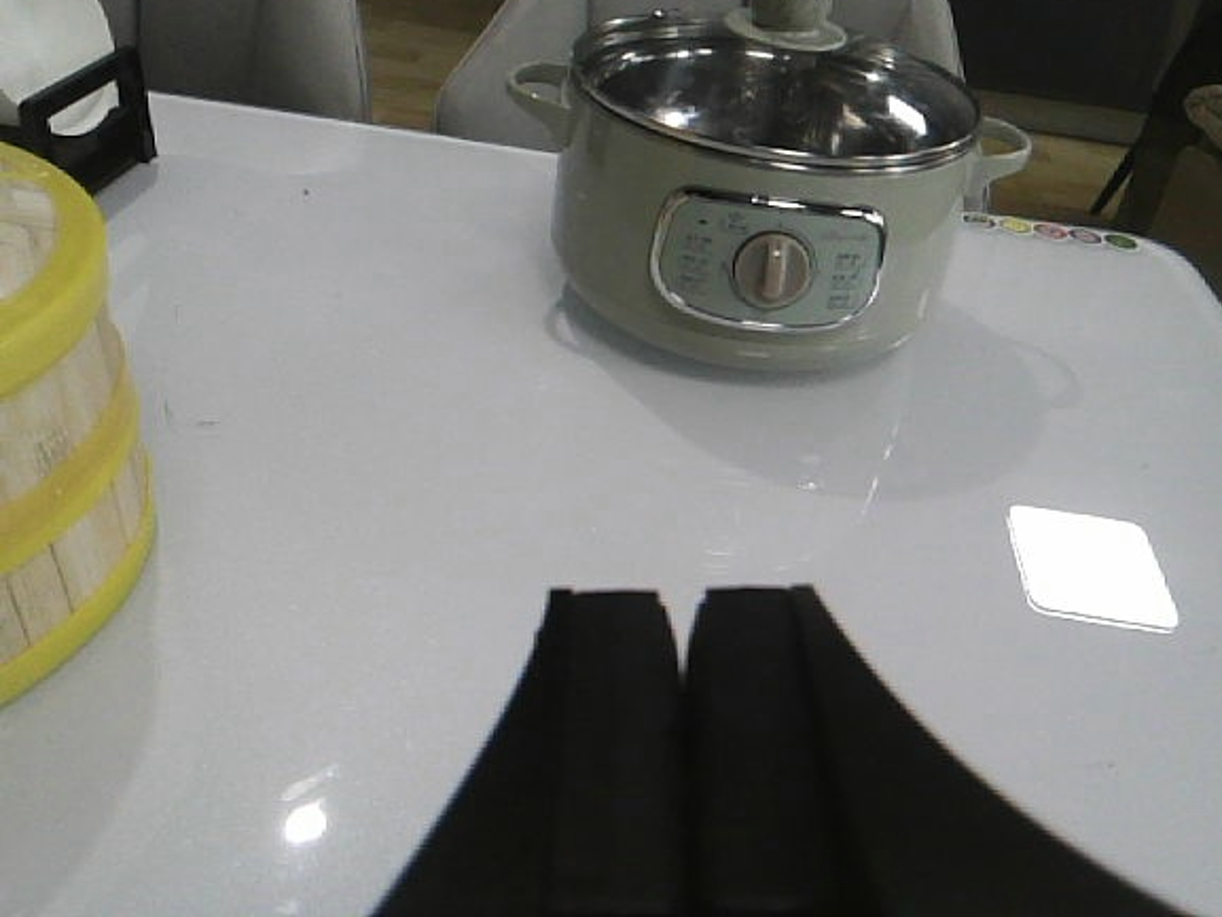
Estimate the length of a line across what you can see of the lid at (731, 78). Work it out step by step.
Physical span: about 23.2 cm
Endpoints: (574, 51), (977, 122)
Apparent span = sqrt((977 - 574)^2 + (122 - 51)^2) = 409 px
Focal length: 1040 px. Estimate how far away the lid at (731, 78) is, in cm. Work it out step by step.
Depth = focal length * physical span / apparent span = 1040 * 23.2 / 409 = 59.0 cm
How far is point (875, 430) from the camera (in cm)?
57.7
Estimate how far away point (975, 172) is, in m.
0.597
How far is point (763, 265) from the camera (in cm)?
52.7
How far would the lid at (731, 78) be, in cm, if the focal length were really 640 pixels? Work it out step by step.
Depth = focal length * physical span / apparent span = 640 * 23.2 / 409 = 36.3 cm
